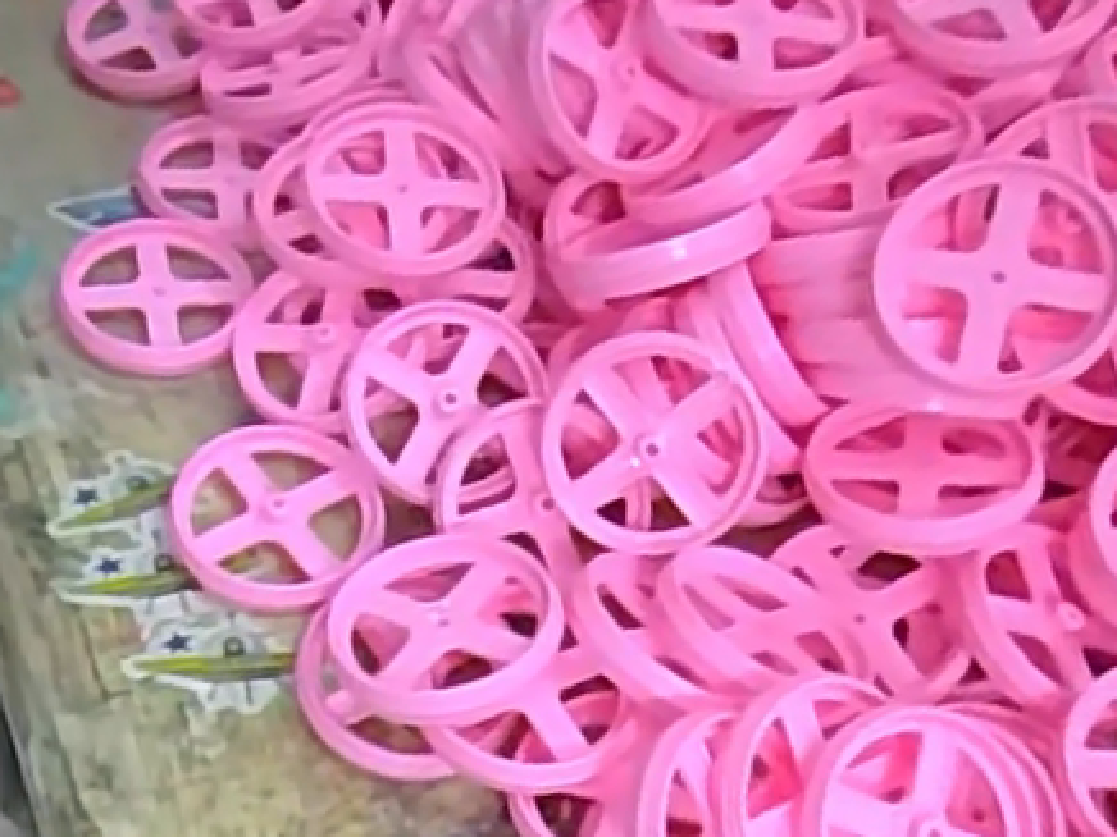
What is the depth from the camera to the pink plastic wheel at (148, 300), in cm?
50.5
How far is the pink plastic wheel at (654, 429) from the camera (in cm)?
43.0
